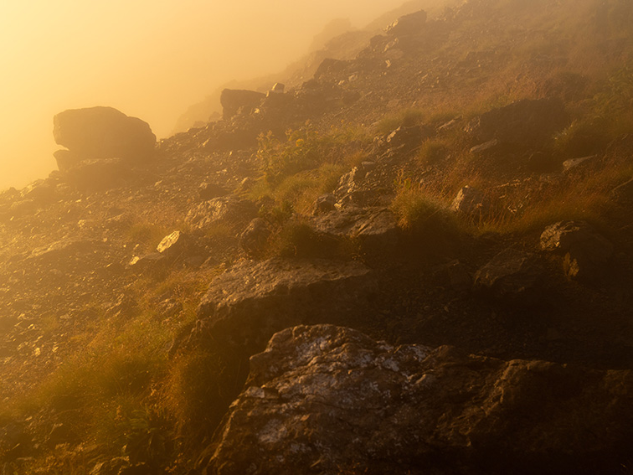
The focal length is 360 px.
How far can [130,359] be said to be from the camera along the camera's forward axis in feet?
17.9

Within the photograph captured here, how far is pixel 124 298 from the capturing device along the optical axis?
28.2ft

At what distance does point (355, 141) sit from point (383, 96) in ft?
20.6

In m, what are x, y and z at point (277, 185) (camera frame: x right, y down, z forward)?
(-1.24, -1.67, 11.74)

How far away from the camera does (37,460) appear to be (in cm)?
465

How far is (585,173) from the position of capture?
6423 millimetres

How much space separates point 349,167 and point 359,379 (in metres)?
7.89

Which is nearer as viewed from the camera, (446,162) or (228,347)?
(228,347)

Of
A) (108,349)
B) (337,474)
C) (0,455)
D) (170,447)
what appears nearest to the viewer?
(337,474)

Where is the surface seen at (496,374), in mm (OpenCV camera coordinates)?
(1737, 1312, 3446)

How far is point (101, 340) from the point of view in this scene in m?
6.97

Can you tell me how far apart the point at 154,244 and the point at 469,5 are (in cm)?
2641

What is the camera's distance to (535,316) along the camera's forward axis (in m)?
4.25

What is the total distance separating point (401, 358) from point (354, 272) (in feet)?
4.74

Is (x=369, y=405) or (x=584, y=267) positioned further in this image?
(x=584, y=267)

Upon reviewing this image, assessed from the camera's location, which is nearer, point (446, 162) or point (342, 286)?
point (342, 286)

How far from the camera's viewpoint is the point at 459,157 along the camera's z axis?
28.4 feet

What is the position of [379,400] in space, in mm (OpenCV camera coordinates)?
(598, 1539, 3410)

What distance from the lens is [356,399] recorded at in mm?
3428

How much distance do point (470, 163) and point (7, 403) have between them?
9.99m

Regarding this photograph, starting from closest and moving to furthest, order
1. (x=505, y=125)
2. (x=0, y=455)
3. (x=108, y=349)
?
1. (x=0, y=455)
2. (x=108, y=349)
3. (x=505, y=125)

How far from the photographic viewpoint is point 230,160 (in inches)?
626

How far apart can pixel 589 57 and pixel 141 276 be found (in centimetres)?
1635
